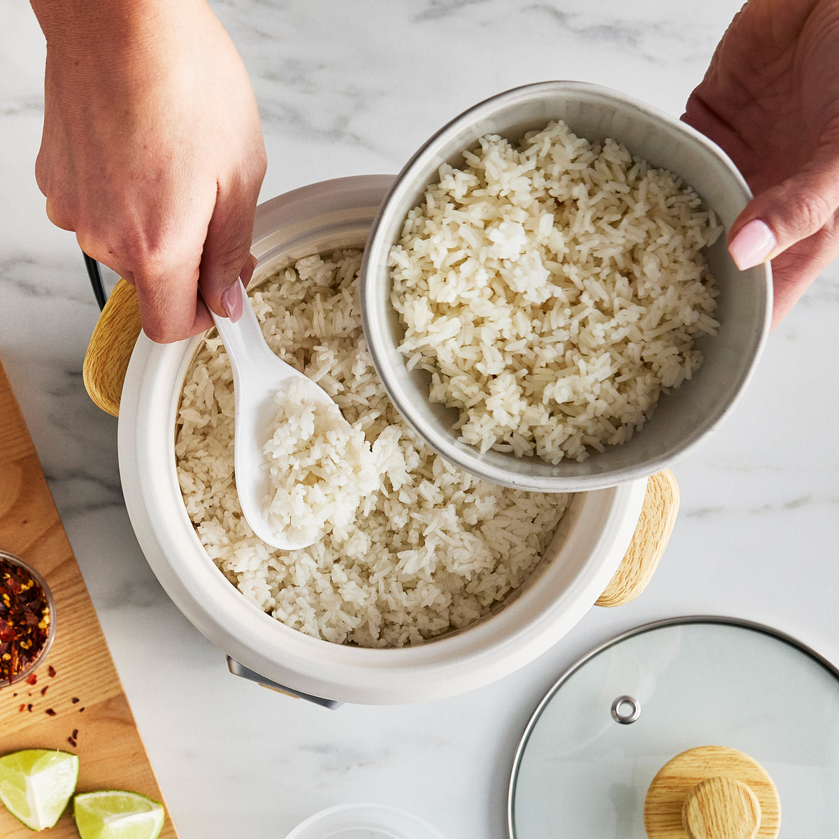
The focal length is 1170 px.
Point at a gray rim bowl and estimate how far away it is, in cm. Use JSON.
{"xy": [733, 286], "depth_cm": 42.9}
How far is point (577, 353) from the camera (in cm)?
43.8
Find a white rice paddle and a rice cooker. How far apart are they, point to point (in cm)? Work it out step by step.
White rice paddle: at (256, 414), depth ~ 48.9 cm
Rice cooker: at (295, 649), depth ~ 48.0 cm
Difference in the image plane ~ 9.8 cm
Depth difference = 48.9 - 48.0 = 0.9 cm
Straight-line distance = sqrt(difference in the image plane**2 + depth difference**2) = sqrt(9.8**2 + 0.9**2) = 9.8 cm
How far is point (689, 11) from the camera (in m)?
0.603
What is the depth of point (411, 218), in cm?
44.2
